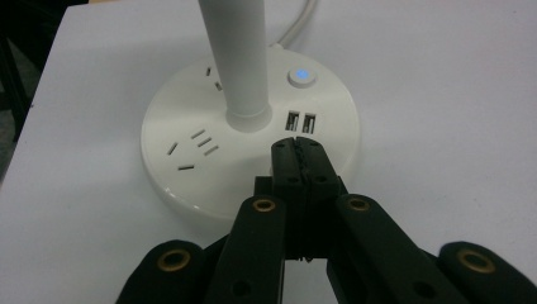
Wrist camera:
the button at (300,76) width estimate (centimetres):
1.6
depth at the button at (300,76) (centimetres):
15.6
